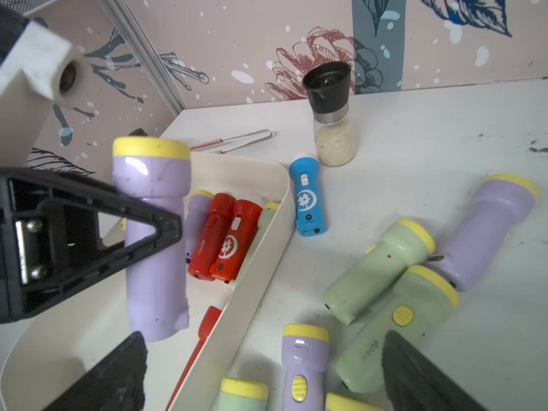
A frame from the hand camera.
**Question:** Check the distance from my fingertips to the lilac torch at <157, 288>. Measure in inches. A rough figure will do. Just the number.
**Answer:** 3

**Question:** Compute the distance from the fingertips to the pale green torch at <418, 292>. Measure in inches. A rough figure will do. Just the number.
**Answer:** 7

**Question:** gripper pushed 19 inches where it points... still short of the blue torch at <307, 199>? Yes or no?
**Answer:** no

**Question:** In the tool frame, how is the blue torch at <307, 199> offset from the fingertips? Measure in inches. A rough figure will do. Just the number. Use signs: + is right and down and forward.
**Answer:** (2, 2, 9)

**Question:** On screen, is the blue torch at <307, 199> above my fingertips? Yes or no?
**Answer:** yes

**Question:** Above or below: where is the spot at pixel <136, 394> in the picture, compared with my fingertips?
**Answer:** below

